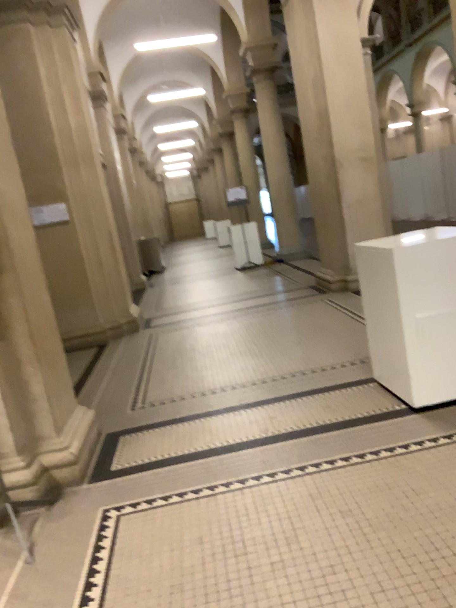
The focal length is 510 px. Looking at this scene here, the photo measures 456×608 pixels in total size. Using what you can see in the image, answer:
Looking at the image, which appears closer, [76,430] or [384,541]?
[384,541]

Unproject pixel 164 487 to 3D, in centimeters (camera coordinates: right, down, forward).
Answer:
(-34, 98, 270)

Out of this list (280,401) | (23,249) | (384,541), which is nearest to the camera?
(384,541)

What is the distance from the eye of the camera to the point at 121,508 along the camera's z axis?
8.44 feet

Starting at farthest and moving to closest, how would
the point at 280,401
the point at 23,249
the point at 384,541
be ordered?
1. the point at 280,401
2. the point at 23,249
3. the point at 384,541

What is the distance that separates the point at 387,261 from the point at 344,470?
4.06 feet

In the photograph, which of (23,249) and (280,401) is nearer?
(23,249)

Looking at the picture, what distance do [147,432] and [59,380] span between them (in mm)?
715

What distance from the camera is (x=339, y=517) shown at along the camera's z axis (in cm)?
219

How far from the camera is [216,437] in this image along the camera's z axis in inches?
126

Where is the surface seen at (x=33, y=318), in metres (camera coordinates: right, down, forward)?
(-1.14, 0.09, 2.99)

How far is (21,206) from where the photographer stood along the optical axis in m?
2.99

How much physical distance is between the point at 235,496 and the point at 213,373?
1.98 metres

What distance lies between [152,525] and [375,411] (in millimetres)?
1507

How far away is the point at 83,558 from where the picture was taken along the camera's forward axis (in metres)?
2.24

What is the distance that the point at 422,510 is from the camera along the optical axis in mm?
2137

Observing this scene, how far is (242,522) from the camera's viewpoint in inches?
89.8

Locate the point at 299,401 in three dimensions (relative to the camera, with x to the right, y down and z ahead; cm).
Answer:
(48, 68, 351)

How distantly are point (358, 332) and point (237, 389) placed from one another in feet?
4.96

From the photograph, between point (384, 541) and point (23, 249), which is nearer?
point (384, 541)

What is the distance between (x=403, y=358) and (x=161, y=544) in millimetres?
1685

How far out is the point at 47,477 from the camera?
2.81 m

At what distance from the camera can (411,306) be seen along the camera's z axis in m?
2.92
